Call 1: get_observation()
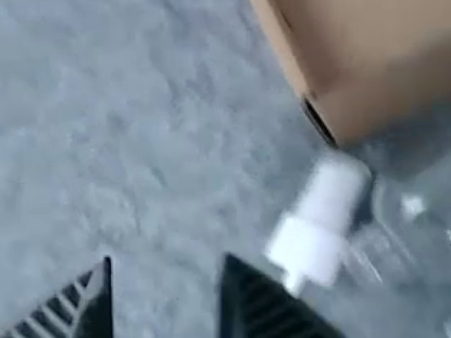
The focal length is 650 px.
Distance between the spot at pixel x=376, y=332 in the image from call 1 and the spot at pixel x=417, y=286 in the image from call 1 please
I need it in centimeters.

2 centimeters

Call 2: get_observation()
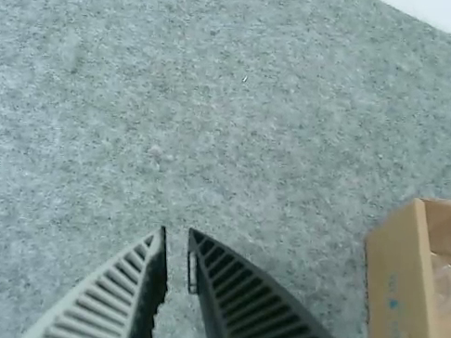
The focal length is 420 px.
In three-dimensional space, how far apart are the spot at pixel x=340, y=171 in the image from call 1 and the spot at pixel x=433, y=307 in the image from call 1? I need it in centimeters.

5 centimeters

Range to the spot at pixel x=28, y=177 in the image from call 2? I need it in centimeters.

21 centimeters

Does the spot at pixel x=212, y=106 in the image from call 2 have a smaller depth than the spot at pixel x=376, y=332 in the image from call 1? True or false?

false

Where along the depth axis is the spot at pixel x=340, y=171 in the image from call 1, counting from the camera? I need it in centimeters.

22 centimeters

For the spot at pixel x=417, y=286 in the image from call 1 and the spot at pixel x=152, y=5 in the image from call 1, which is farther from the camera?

the spot at pixel x=152, y=5 in the image from call 1

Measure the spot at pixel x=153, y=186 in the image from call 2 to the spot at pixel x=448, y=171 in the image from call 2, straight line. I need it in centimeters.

18 centimeters

